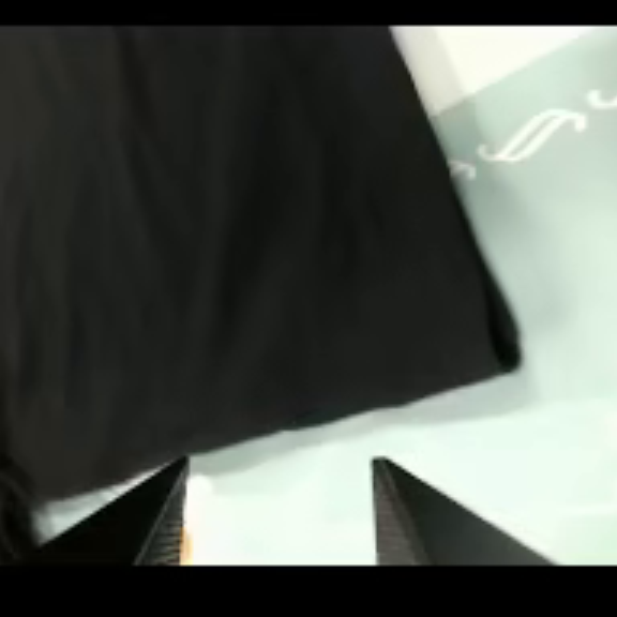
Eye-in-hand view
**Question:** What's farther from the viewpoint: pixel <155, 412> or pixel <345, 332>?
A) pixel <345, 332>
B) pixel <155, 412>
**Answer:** B)

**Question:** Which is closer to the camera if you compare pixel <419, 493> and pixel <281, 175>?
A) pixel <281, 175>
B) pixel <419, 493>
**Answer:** B)

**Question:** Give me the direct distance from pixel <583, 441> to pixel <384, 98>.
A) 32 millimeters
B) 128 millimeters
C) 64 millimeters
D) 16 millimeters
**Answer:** B)

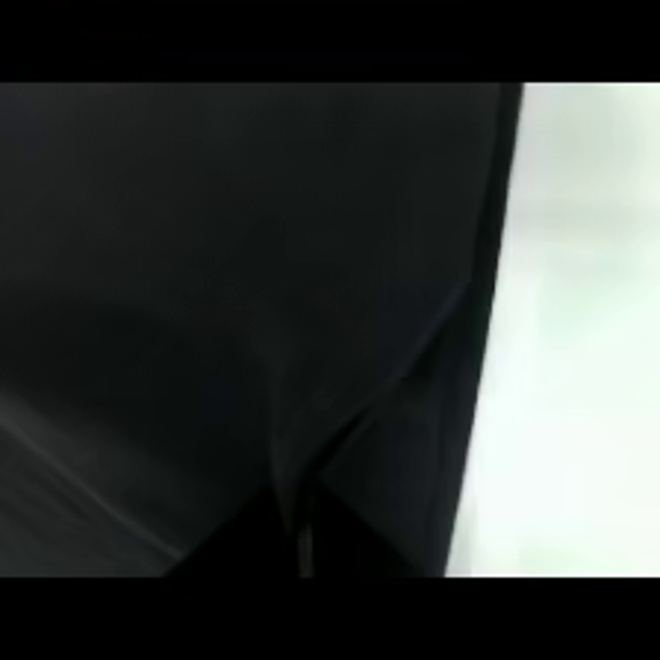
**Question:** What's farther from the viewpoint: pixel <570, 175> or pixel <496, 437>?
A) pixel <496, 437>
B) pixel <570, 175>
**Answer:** A)

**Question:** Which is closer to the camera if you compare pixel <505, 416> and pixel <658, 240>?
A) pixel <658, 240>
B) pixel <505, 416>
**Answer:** A)

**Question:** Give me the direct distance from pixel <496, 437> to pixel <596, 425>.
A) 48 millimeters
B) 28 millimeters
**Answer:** B)

